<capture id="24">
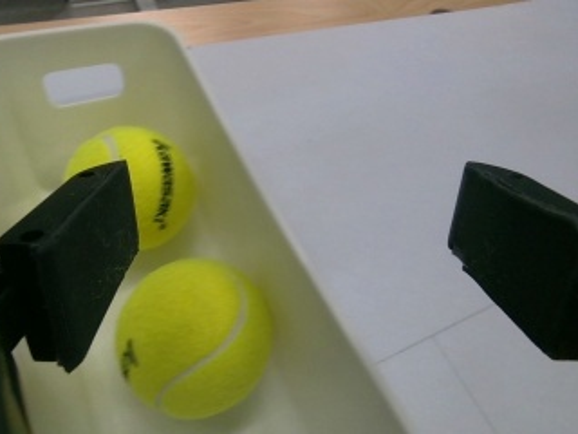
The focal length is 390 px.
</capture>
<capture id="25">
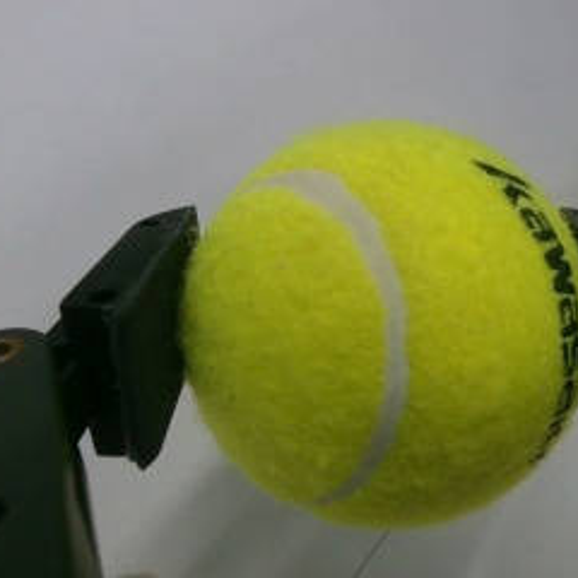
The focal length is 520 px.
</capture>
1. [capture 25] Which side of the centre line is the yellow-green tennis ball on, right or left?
Right.
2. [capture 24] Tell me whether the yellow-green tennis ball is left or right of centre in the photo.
Left.
